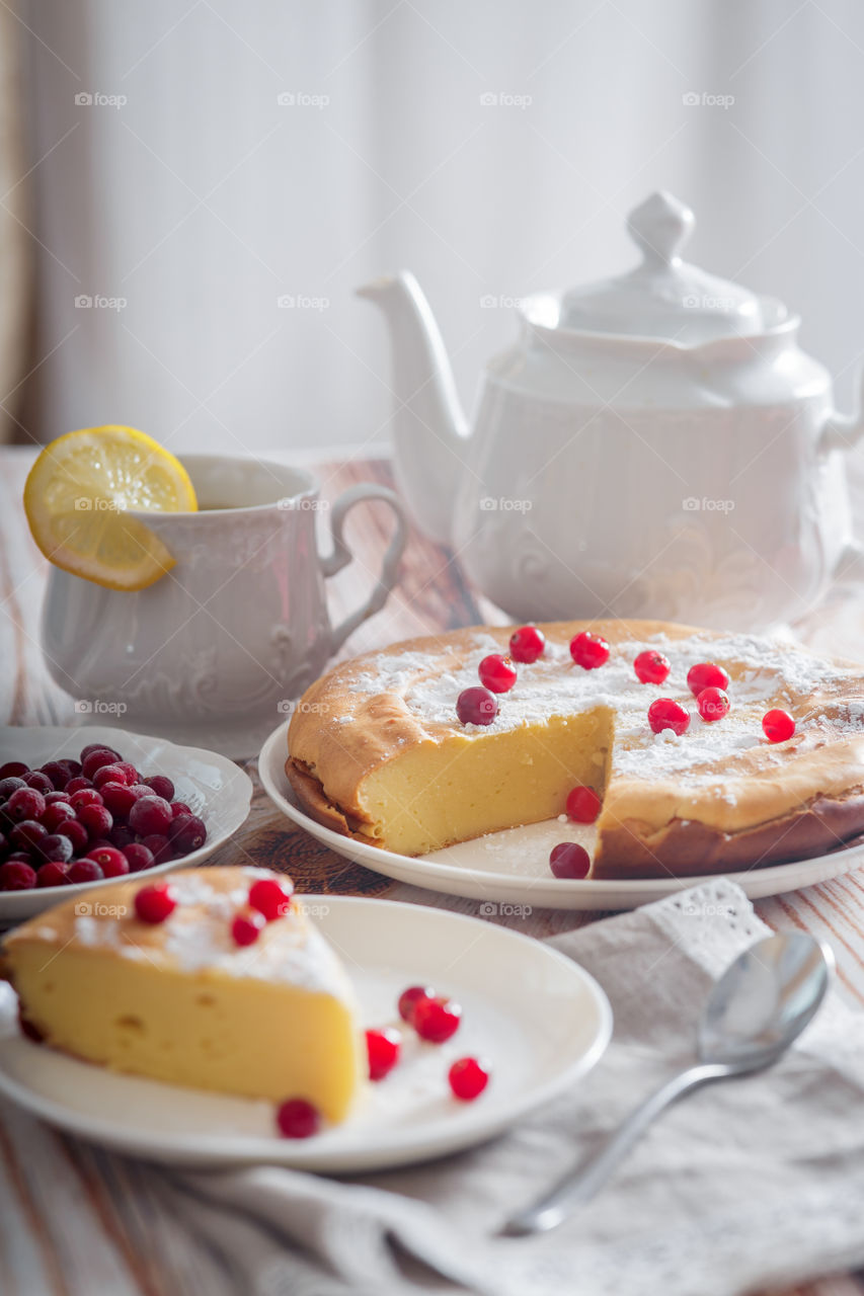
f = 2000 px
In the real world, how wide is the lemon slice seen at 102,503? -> Approximately 2.2 inches
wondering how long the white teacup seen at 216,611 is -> Approximately 5.0 inches
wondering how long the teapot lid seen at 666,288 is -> Approximately 3.2 inches
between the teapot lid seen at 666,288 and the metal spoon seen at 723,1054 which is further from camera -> The teapot lid
